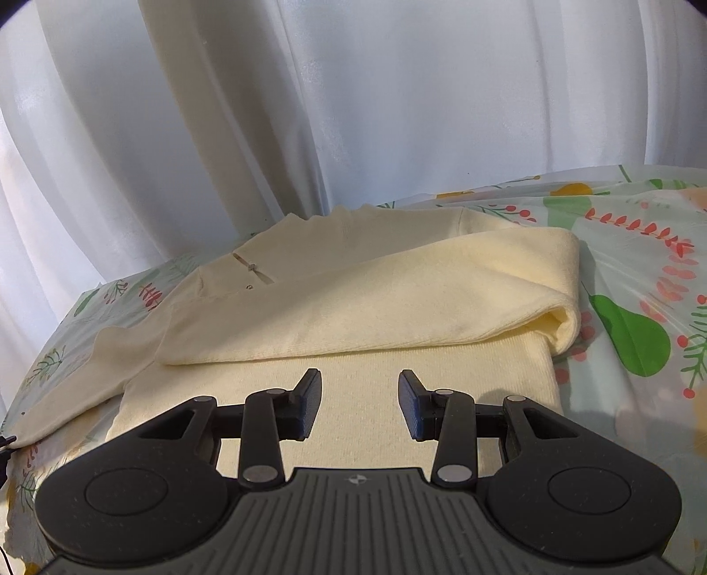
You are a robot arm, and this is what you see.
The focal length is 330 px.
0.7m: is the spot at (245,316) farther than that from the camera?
no

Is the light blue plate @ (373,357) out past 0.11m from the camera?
No light blue plate in view, so I can't say.

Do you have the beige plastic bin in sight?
no

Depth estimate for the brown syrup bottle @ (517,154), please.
I can't see the brown syrup bottle here.

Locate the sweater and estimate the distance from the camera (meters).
(354,310), 0.275m

